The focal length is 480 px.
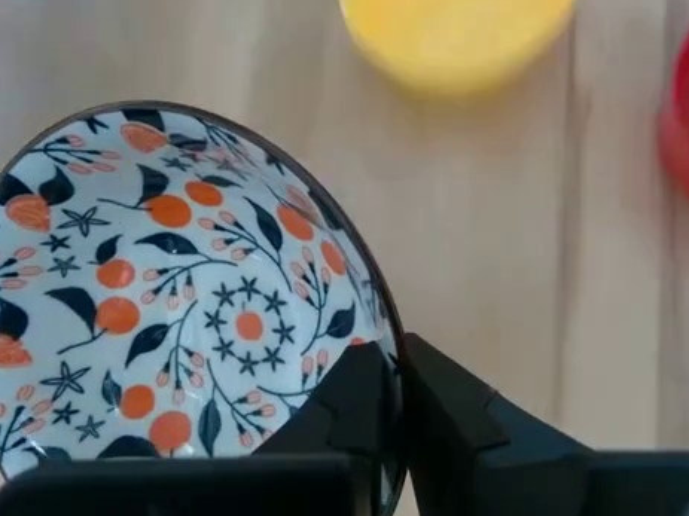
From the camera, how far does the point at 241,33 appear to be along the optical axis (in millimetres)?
315

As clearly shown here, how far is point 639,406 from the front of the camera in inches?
9.37

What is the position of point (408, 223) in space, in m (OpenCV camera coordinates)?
(0.036, -0.019, 0.275)

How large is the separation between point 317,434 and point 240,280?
0.098 metres

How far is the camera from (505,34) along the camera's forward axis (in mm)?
275

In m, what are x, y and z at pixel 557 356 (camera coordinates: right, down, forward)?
(0.110, 0.051, 0.249)

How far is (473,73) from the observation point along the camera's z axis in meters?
0.243

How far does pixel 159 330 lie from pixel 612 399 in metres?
0.217

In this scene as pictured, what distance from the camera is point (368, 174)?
0.931 ft

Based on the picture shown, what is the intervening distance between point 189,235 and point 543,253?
18.8 cm

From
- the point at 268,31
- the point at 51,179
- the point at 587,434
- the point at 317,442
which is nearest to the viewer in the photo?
the point at 317,442

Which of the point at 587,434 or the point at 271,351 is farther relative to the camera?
the point at 587,434

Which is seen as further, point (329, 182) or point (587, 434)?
point (329, 182)

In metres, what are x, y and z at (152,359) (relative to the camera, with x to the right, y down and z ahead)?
(-0.066, 0.035, 0.164)

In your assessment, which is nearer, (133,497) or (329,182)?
(133,497)

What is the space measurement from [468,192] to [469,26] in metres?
0.098

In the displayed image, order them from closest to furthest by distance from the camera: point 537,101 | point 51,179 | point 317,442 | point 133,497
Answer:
point 133,497
point 317,442
point 51,179
point 537,101

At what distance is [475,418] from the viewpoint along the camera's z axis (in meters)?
0.066

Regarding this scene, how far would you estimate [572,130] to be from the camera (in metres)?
0.266

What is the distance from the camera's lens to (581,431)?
0.241 m

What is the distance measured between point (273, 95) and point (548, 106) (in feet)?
0.535

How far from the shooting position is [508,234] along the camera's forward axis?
263 millimetres

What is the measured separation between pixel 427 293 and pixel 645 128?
0.145 meters
